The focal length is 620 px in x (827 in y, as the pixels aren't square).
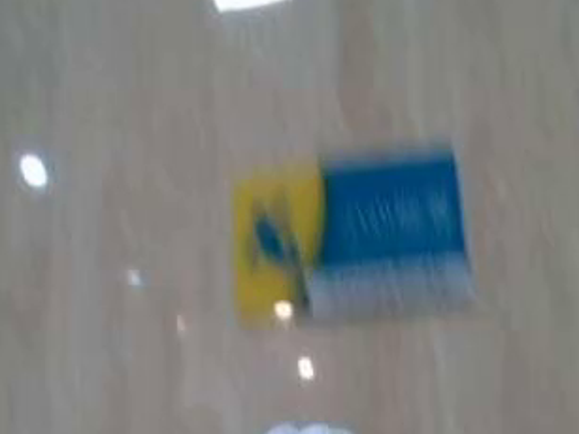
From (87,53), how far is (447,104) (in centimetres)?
20.5

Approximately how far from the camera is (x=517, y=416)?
0.278m

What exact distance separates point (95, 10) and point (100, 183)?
0.278 ft

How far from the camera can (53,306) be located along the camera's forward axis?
322mm

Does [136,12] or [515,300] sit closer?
[515,300]

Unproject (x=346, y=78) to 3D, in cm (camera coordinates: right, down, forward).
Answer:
(3.1, -5.5, 33.9)

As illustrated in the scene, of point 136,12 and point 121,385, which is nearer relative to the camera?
point 121,385

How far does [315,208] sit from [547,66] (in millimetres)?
133

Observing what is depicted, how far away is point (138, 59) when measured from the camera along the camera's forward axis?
0.359m

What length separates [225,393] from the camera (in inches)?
11.72

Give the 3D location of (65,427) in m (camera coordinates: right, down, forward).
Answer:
(-0.114, 0.080, 0.302)

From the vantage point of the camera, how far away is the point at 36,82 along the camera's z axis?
1.191 ft

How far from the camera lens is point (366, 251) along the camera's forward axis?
12.16 inches

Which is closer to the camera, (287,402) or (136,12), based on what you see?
(287,402)

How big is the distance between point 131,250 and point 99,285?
2.2cm

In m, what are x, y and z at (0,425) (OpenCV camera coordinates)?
(-0.148, 0.080, 0.306)

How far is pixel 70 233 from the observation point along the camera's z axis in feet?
1.092

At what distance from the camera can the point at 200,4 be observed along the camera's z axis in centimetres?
36.5

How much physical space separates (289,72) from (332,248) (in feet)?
0.265

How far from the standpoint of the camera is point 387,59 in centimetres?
33.9

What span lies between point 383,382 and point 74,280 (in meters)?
0.167
